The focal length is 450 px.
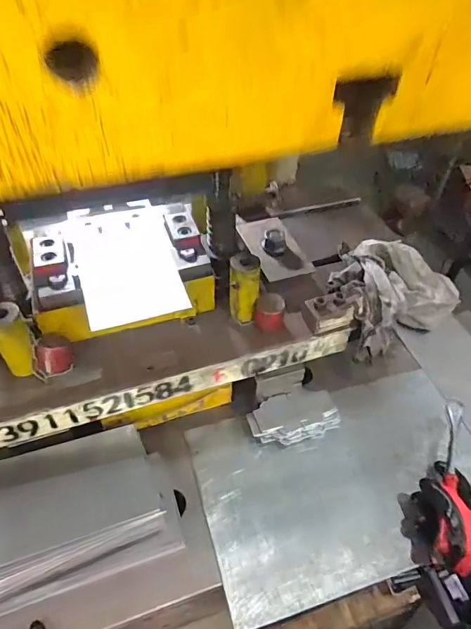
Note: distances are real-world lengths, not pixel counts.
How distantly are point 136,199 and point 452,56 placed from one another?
0.522 meters

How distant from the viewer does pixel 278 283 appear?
70.1 cm

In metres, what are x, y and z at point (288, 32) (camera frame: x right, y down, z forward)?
(0.025, -0.133, 0.211)

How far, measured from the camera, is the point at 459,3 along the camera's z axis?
22.7 cm

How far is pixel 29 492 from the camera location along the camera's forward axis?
0.527 meters

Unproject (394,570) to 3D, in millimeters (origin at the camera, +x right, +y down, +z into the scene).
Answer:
(192, 310, 540)

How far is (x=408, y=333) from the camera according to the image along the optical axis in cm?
81.0

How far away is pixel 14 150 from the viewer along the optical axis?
0.207 m

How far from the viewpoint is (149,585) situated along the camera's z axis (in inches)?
21.13

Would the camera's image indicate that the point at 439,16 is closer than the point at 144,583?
Yes

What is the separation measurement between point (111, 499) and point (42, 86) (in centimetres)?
48.7

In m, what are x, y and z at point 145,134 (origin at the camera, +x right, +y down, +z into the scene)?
(-0.045, -0.090, 0.223)

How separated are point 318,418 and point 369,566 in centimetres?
19.8

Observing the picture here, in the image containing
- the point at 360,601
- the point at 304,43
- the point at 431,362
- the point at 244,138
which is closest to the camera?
the point at 304,43

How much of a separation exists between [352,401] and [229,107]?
561 mm

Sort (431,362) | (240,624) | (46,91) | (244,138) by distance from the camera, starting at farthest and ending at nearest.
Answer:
1. (431,362)
2. (240,624)
3. (244,138)
4. (46,91)

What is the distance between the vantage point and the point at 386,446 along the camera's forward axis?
663 mm

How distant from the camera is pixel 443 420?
0.681 meters

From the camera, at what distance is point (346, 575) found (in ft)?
1.767

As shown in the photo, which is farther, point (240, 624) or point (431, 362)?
point (431, 362)

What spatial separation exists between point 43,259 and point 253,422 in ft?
1.195

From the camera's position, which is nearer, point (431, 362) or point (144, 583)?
point (144, 583)

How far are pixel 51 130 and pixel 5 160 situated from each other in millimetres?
26
